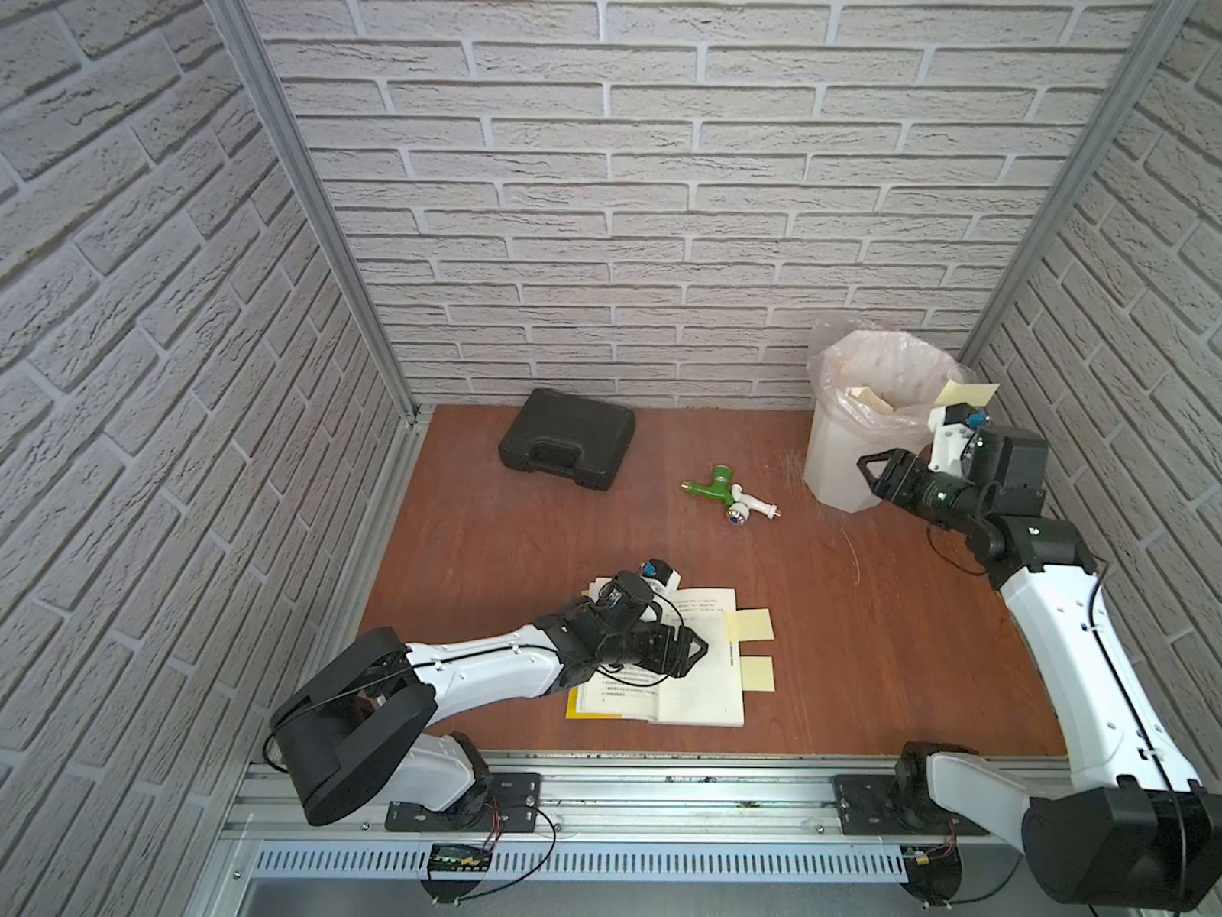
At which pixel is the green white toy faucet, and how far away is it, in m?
(722, 486), 1.078 m
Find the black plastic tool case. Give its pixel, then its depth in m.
(586, 440), 1.089 m
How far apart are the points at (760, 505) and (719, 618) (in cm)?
24.7
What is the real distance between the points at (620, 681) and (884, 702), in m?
0.463
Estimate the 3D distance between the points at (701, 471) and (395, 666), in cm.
74.4
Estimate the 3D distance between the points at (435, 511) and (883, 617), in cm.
83.0
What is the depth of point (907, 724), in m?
0.830
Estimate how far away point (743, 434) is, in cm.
118.4
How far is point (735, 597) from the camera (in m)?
0.930
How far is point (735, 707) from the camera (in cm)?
81.8
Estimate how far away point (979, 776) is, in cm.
57.1
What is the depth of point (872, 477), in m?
0.713
